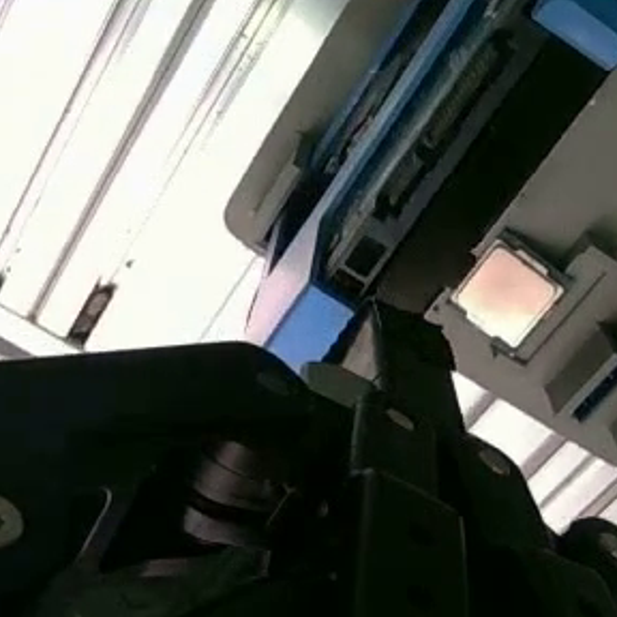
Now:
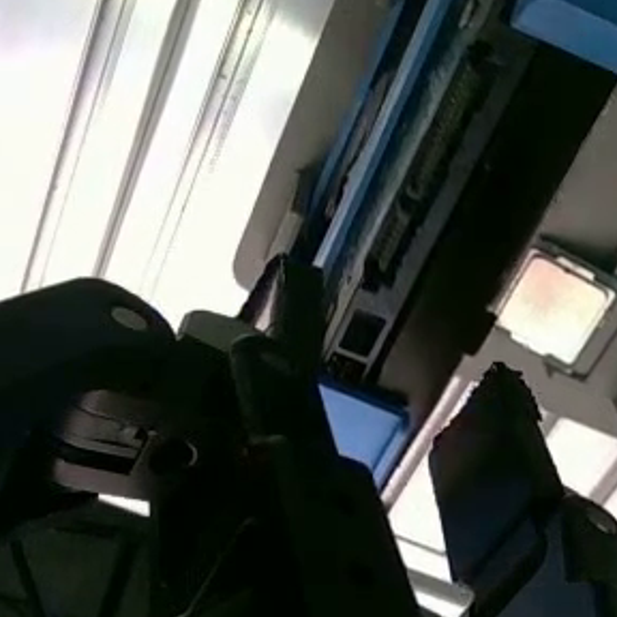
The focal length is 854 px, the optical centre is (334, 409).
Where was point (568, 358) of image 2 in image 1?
[513, 343]
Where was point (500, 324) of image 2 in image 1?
[458, 302]
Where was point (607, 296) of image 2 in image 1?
[556, 291]
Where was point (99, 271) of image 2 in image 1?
[97, 196]
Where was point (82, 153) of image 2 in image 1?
[101, 84]
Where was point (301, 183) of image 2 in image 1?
[302, 143]
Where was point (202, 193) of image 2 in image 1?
[206, 141]
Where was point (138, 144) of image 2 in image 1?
[154, 85]
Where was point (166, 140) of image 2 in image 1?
[181, 86]
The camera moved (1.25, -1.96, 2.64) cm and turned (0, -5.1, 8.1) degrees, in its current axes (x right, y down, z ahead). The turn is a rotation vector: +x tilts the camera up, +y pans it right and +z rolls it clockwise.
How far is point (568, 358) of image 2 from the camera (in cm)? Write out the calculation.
In image 1: (513, 343)
Lens distortion: small
Corrected for the turn = (513, 343) rotated by (0, 5.1, -8.1) degrees = (582, 311)
Disparity in y = 311 − 358 = -47 px
Pixels from centre = 311 − 409 = -98 px
Depth = (focal length × move down − pixels from centre × move ahead) ÷ disparity = (854 × (-1.96) − (-98) × 2.64) ÷ (-47) = (-1673.84 − (-258.72)) ÷ (-47) = -1415.12 ÷ (-47) = 30.1 cm
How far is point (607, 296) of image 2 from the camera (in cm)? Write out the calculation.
In image 1: (556, 291)
Lens distortion: small
Corrected for the turn = (556, 291) rotated by (0, 5.1, -8.1) degrees = (619, 251)
Disparity in y = 251 − 296 = -45 px
Pixels from centre = 251 − 409 = -158 px
Depth = (focal length × move down − pixels from centre × move ahead) ÷ disparity = (854 × (-1.96) − (-158) × 2.64) ÷ (-45) = (-1673.84 − (-417.12)) ÷ (-45) = -1256.72 ÷ (-45) = 27.9 cm
